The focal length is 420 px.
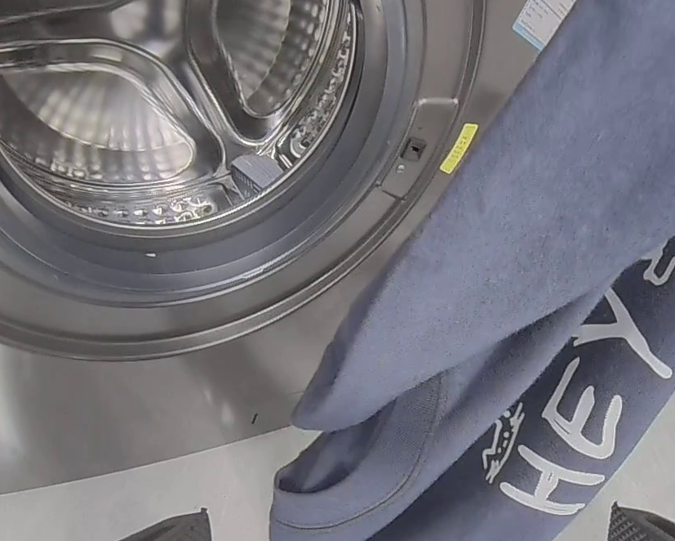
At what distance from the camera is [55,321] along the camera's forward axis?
0.31m

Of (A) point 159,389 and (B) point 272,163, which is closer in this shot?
(A) point 159,389

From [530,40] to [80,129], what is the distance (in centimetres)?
51.0

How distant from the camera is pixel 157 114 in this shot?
0.54 meters

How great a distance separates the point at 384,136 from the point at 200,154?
1.154ft

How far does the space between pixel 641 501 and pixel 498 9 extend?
1047mm

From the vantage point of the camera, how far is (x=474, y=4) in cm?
29.8

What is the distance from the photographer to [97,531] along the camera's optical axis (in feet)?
1.38

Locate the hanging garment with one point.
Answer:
(628, 217)

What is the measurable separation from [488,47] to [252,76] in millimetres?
340

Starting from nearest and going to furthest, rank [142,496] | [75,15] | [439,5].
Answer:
[439,5], [75,15], [142,496]

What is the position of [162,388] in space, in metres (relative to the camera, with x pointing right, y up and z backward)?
(-0.180, -0.117, -0.414)

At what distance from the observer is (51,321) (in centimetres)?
30.7

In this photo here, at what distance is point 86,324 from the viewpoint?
0.33m

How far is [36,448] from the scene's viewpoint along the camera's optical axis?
0.37 m

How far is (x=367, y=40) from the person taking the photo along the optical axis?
0.996ft

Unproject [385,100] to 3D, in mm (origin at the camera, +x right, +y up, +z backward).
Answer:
(36, 136, -329)

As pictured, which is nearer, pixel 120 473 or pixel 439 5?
pixel 439 5
